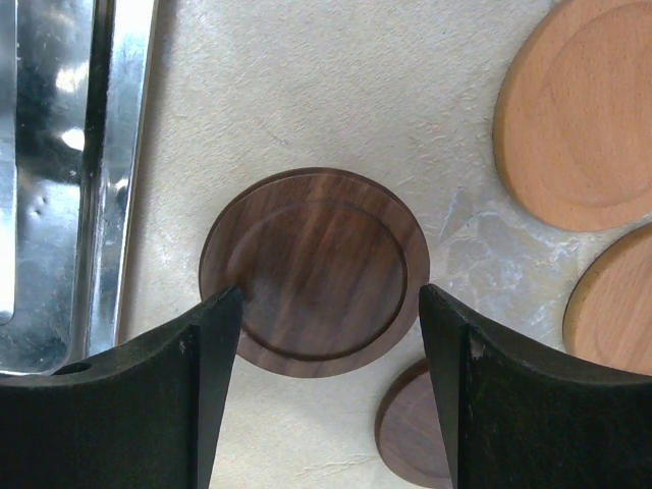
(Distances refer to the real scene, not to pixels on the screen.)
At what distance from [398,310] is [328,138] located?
0.239ft

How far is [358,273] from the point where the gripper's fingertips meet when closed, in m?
0.013

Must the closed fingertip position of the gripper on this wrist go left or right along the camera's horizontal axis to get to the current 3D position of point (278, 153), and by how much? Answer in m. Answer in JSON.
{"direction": "left", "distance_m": 0.018}

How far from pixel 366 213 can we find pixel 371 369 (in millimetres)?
78

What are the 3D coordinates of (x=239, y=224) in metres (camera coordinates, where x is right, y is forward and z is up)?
(-0.033, 0.142, 0.009)

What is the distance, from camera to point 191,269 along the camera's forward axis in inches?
6.04

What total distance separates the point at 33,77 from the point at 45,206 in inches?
1.64

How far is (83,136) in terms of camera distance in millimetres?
131

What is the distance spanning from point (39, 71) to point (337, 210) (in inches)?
4.07

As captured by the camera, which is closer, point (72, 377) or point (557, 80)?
point (72, 377)

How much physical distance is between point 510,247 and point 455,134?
0.054m

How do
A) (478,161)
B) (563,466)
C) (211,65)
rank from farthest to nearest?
1. (478,161)
2. (211,65)
3. (563,466)

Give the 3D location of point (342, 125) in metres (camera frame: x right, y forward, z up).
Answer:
(0.003, 0.139, 0.043)

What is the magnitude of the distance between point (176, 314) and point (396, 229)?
0.306 ft

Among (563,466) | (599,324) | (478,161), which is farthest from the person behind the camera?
(599,324)

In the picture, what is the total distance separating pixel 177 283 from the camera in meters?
0.155

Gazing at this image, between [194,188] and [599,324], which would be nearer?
[194,188]

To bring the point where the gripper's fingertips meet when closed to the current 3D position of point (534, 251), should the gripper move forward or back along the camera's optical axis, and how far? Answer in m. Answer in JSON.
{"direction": "forward", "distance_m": 0.019}

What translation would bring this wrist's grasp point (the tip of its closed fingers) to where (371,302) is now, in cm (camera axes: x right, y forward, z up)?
(1.6, 0.9, -0.5)

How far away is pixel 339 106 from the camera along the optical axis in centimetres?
13.7

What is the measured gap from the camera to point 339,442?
7.80 inches

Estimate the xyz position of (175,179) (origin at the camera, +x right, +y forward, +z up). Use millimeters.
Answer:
(-55, 140, 25)

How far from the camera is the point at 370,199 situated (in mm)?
142

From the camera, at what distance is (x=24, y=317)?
0.502 feet

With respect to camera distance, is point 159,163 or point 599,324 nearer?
point 159,163

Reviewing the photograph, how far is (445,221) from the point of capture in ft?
0.518

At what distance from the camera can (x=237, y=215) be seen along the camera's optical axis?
0.141m
